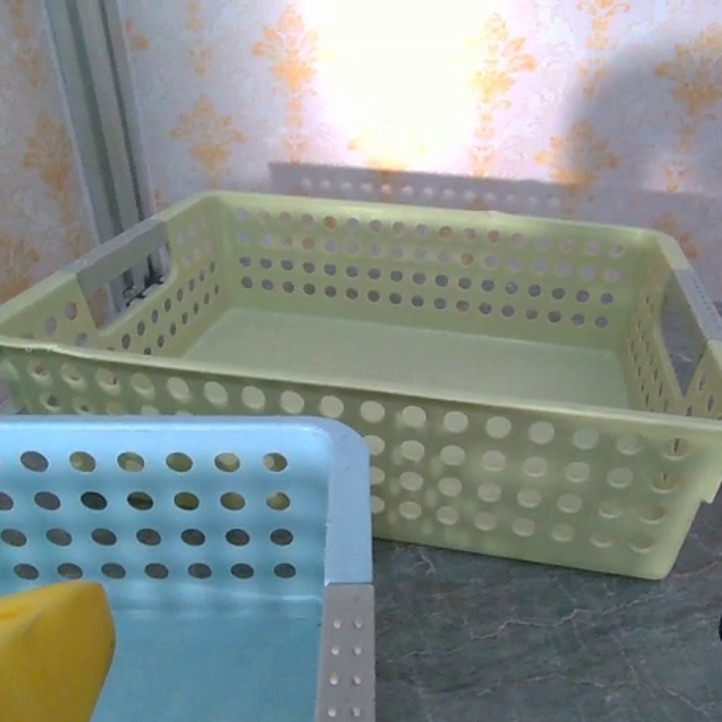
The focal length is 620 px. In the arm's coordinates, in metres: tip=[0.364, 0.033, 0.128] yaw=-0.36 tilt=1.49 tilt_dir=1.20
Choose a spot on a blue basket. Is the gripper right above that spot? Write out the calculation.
Blue basket: pixel (219, 529)
Spot straight below the gripper: below the image
Gap right in the image ≈ -0.060 m
Gap up in the image ≈ 0.089 m
Image right, in the arm's axes = (cos(yaw), sin(yaw)) = (cos(-0.36), sin(-0.36)) = (0.936, -0.352)
Image up, in the arm's axes = (-sin(yaw), cos(yaw)) = (0.352, 0.936)
Move = gap right × image right + gap up × image up = -0.060 × (0.936, -0.352) + 0.089 × (0.352, 0.936) = (-0.025, 0.104) m
Goal = tip + move = (0.364, 0.033) + (-0.025, 0.104) = (0.339, 0.137) m
Length of the move = √((-0.025)² + 0.104²) = 0.107 m
Lined up (within 0.02 m)? 0.107 ≥ 0.02, so no
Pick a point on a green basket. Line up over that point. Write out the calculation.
Green basket: pixel (491, 347)
Spot straight below the gripper: below the image
Gap right in the image ≈ 0.056 m
Gap up in the image ≈ 0.296 m
Image right, in the arm's axes = (cos(yaw), sin(yaw)) = (cos(-0.36), sin(-0.36)) = (0.936, -0.352)
Image up, in the arm's axes = (-sin(yaw), cos(yaw)) = (0.352, 0.936)
Move = gap right × image right + gap up × image up = 0.056 × (0.936, -0.352) + 0.296 × (0.352, 0.936) = (0.157, 0.257) m
Goal = tip + move = (0.364, 0.033) + (0.157, 0.257) = (0.521, 0.290) m
Length of the move = √(0.157² + 0.257²) = 0.301 m
Lined up already (within 0.02 m)? 0.301 ≥ 0.02, so no
